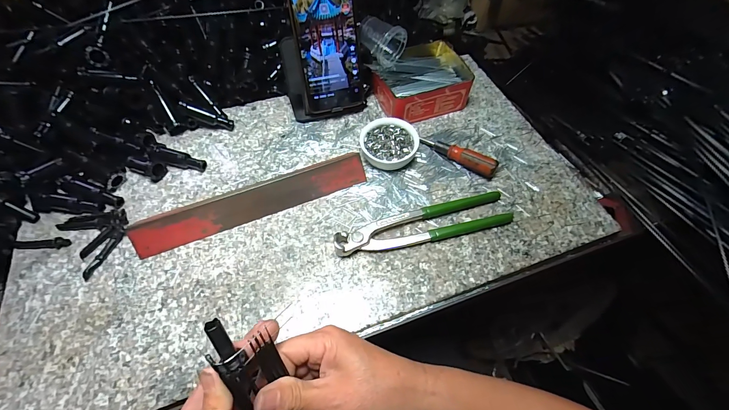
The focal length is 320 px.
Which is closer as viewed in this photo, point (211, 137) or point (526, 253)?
point (526, 253)

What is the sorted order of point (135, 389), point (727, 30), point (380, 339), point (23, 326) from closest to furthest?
point (135, 389) < point (23, 326) < point (727, 30) < point (380, 339)

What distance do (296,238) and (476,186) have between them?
0.737 ft

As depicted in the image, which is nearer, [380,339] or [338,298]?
[338,298]

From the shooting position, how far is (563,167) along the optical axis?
411mm

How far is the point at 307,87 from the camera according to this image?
0.413 m

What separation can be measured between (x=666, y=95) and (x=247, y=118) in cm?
54.2

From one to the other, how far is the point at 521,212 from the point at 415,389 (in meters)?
0.240

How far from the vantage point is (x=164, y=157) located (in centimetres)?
38.9

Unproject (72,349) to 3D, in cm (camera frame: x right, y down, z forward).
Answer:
(-26.8, 13.3, 29.3)

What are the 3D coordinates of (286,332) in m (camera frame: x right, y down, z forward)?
(-0.073, 0.120, 0.301)

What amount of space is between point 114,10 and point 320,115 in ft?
0.932

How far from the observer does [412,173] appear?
40.3cm

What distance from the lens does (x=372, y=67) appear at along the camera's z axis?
0.434m

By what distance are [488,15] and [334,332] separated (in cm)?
63.2

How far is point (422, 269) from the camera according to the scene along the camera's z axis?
33.5cm

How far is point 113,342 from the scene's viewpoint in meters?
0.297

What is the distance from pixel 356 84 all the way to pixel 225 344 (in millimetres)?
347

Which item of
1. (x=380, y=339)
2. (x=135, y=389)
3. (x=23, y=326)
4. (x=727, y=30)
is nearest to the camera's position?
(x=135, y=389)

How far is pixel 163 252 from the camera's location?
0.342 meters

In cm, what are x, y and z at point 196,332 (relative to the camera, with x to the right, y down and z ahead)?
(-15.8, 12.0, 30.1)

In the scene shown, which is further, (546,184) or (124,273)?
(546,184)

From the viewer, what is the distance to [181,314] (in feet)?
1.015
